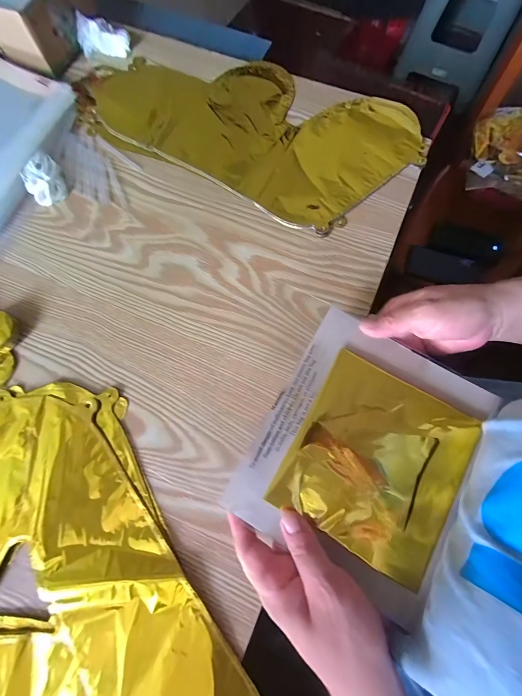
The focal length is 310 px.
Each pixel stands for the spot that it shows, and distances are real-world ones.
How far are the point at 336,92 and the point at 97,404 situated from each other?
0.499 metres

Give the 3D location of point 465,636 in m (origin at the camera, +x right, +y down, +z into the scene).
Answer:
(0.099, 0.140, 0.148)

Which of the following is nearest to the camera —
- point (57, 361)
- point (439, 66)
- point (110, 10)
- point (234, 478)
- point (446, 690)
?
point (446, 690)

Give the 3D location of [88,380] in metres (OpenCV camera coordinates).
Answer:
(-0.176, 0.034, 0.314)

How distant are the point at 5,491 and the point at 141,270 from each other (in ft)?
0.814

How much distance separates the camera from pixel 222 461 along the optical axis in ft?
0.952

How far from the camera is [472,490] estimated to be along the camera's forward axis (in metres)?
0.200

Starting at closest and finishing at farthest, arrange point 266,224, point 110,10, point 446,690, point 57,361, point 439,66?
1. point 446,690
2. point 57,361
3. point 266,224
4. point 110,10
5. point 439,66

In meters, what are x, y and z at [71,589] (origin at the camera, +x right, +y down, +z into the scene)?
(-0.160, 0.204, 0.259)

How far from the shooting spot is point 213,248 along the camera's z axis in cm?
35.5

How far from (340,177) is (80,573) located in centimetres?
48.5

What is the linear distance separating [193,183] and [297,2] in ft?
6.609

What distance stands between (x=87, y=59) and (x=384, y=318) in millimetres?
566

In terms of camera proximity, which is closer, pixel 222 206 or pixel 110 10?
pixel 222 206

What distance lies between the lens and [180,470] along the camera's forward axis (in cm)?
29.1

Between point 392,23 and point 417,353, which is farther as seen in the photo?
point 392,23

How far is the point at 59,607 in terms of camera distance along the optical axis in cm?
25.4

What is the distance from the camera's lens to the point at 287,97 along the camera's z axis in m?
0.413

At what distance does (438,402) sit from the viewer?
257mm

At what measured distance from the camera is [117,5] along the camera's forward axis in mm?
467

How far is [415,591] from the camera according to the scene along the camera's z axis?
0.734 feet

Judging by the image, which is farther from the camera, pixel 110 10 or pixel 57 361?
pixel 110 10

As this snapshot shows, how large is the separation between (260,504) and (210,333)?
6.76 inches
